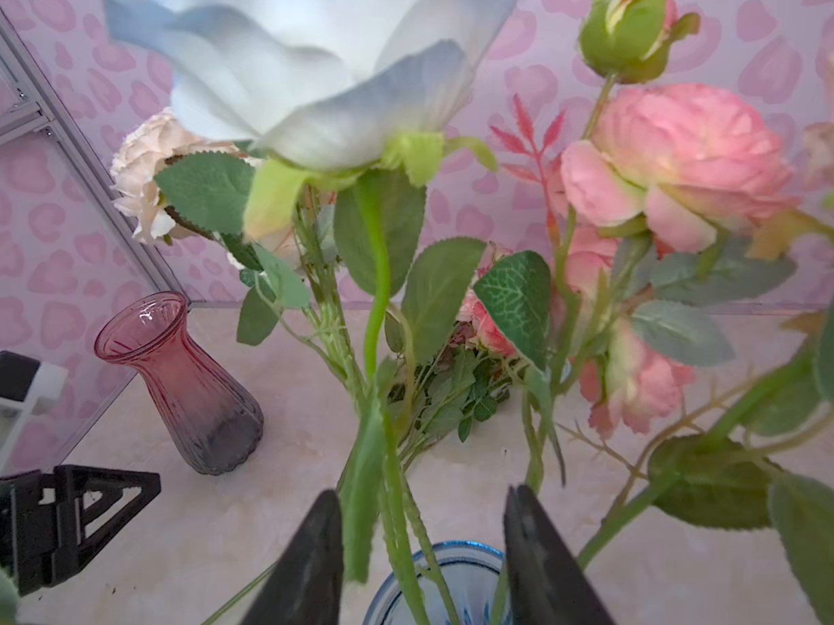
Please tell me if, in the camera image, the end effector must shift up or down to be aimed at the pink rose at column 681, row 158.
up

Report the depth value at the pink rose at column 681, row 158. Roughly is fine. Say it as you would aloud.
five inches

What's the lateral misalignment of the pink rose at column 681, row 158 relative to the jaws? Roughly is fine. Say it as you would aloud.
right by three inches

